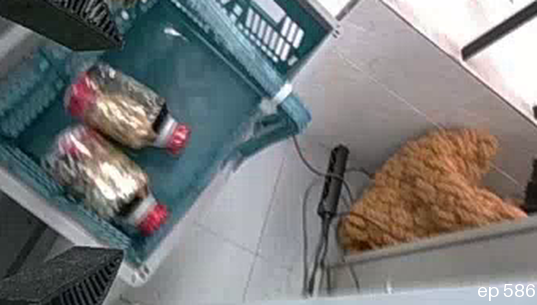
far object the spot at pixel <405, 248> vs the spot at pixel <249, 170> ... The spot at pixel <249, 170>
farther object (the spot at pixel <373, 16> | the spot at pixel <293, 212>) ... The spot at pixel <293, 212>
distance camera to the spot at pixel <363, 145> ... 47 in
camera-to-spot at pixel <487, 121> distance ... 38 in
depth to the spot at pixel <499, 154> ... 41 in
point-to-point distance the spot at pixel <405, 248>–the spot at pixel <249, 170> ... 19 in
